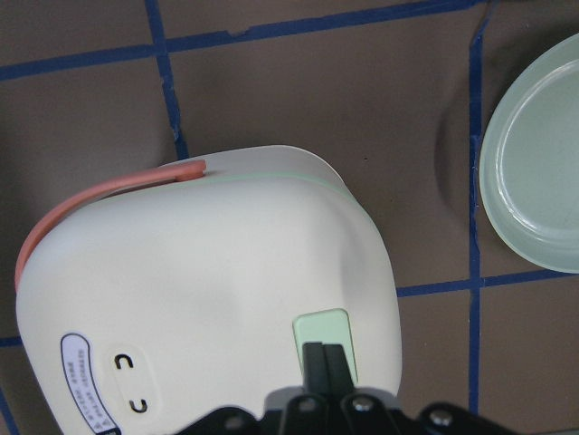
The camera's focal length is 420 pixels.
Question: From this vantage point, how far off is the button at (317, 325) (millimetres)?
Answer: ~191 mm

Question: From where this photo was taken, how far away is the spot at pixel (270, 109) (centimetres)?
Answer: ~34.2 cm

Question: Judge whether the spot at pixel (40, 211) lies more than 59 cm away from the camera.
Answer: nope

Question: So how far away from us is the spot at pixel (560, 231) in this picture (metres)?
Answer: ~0.363 m

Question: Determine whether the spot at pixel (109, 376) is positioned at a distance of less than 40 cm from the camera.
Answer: yep

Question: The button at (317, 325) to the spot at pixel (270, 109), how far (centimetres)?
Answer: ~20.6 cm

